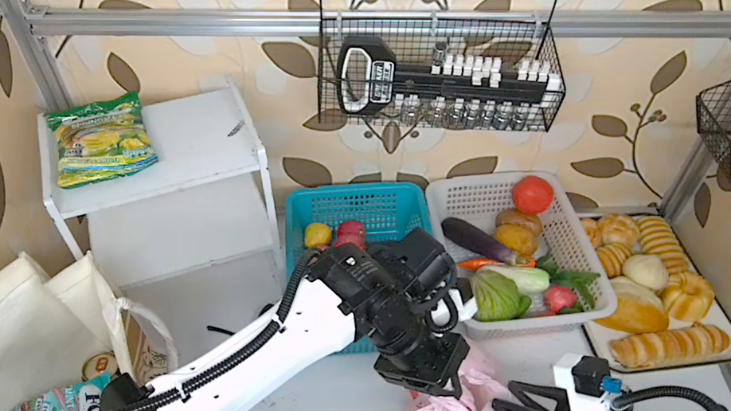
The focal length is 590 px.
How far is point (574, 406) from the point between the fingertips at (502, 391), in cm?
10.9
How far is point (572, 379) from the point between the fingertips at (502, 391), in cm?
11.7
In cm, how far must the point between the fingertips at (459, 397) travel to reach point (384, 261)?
22.6
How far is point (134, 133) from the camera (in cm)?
82.5
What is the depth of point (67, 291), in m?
0.779
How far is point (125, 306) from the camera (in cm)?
73.4
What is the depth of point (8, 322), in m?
0.782
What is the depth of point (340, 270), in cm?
54.3
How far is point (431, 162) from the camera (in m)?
1.168
